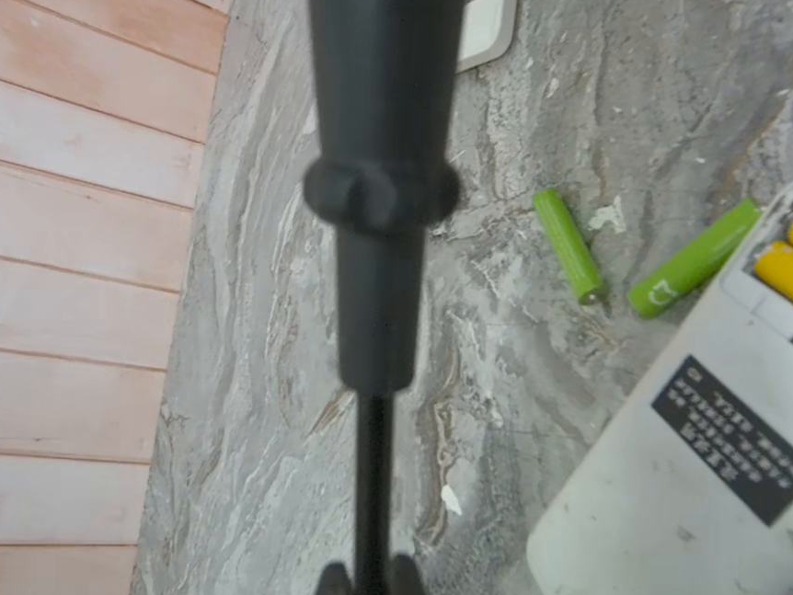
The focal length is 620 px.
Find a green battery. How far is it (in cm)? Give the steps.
Pixel: (553, 213)
Edges: (543, 191), (596, 302)
Size in the image = sqrt((596 - 543)^2 + (302 - 191)^2) = 123 px
Real size ≈ 4.2 cm
Distance = focal length * real size / size in the image = 620 * 4.2 / 123 = 21.2 cm
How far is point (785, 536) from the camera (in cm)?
13.7
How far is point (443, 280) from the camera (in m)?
0.27
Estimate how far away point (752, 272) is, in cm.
16.0
